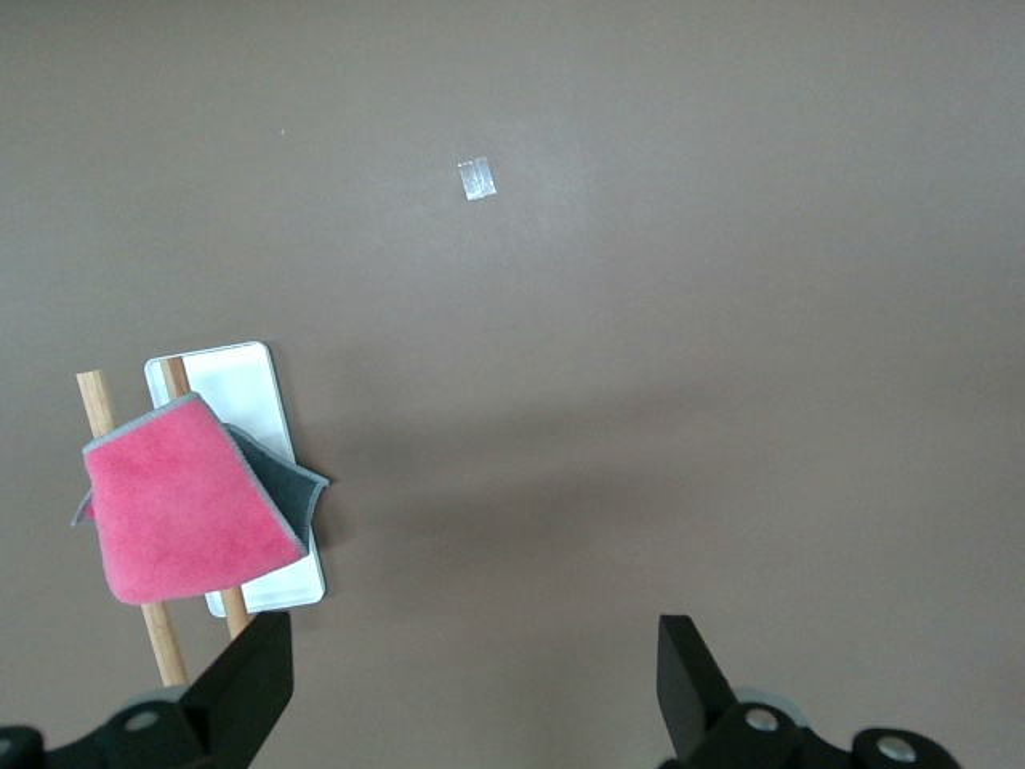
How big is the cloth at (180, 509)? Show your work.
Real size ~ 15.4 cm
Edge pixels: (101, 549), (284, 458)
Apparent size = sqrt((284 - 101)**2 + (549 - 458)**2) = 204 px
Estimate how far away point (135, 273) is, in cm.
51.6
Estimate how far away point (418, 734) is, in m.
0.587
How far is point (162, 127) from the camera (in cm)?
49.7
